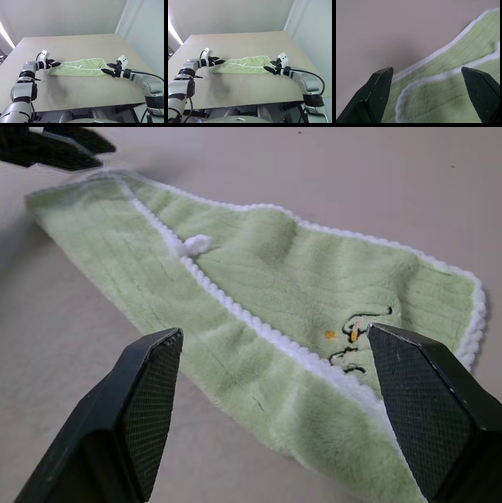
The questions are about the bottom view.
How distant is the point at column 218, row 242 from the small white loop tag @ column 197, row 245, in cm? 1.8 cm
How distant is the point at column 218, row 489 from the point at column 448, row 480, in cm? 11.7 cm
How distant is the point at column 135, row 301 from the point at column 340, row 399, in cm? 15.3 cm
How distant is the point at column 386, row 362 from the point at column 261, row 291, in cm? 12.8 cm
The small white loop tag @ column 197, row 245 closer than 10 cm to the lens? nope
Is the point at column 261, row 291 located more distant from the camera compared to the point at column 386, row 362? yep
